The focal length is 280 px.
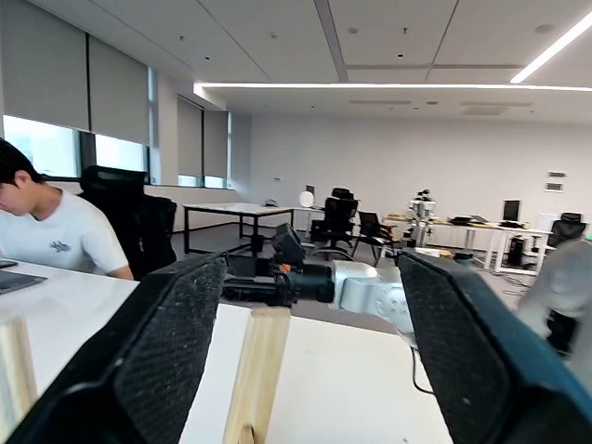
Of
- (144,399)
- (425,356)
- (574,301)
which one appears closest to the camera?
(144,399)

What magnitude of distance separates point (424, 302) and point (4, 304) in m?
0.98

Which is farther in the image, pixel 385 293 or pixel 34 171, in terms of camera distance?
pixel 34 171

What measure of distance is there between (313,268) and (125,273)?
2.864ft

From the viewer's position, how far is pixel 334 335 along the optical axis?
62.4cm

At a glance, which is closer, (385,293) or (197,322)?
(197,322)

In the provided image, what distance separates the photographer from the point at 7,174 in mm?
885

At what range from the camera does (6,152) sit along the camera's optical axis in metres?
0.89

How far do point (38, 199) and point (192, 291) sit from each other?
1.19 metres

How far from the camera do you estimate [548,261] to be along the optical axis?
1.035 ft

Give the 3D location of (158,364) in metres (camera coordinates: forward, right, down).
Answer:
(0.058, -0.029, 0.030)

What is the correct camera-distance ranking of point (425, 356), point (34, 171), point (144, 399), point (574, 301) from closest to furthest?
point (144, 399) → point (425, 356) → point (574, 301) → point (34, 171)

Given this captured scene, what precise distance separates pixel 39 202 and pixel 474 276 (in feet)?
4.08

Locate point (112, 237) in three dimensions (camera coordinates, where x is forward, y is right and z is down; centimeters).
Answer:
(102.7, -65.5, 5.7)

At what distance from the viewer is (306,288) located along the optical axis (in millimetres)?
400

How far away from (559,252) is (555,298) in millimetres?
58

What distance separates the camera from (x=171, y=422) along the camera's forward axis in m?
0.06

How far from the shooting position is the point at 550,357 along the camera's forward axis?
4.7 cm

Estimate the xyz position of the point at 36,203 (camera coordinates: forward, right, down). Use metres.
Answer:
(0.939, -0.841, -0.057)

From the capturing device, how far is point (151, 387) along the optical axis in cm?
5.6

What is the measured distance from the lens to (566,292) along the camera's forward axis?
11.10 inches

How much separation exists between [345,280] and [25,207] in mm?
1080

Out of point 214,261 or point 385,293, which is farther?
point 385,293
